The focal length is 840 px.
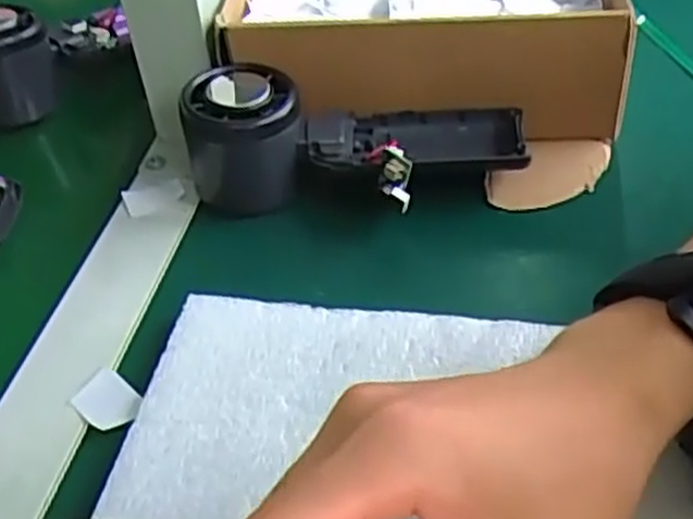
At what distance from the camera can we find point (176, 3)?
0.407 metres

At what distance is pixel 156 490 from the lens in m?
0.293

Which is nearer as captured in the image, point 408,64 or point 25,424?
point 25,424

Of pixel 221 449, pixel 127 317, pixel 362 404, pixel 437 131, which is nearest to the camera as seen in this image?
pixel 362 404

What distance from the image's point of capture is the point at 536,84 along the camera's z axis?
0.409 m

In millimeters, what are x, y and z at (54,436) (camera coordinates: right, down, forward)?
(-112, 68, 326)

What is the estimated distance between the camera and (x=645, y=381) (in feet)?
0.781

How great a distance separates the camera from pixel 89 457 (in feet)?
1.039

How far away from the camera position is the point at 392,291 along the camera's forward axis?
1.326 feet

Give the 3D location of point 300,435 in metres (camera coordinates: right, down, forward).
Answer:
(-0.017, 0.064, 0.306)

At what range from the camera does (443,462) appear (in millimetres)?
197

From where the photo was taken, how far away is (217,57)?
420 millimetres

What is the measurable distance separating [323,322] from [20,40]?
25.9 centimetres

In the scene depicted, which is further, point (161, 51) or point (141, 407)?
point (161, 51)

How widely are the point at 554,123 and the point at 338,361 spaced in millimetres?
181

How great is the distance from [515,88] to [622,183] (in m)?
0.072

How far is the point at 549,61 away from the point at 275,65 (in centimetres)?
13.4

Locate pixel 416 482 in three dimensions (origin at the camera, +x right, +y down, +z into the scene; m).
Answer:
(0.016, 0.052, 0.194)

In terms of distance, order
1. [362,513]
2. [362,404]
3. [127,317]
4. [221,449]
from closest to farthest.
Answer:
[362,513]
[362,404]
[221,449]
[127,317]

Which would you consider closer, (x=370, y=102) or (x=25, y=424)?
(x=25, y=424)

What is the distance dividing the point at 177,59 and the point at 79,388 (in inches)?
6.91

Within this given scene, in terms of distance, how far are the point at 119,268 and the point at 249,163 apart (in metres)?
0.079

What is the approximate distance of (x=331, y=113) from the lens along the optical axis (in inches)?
16.34
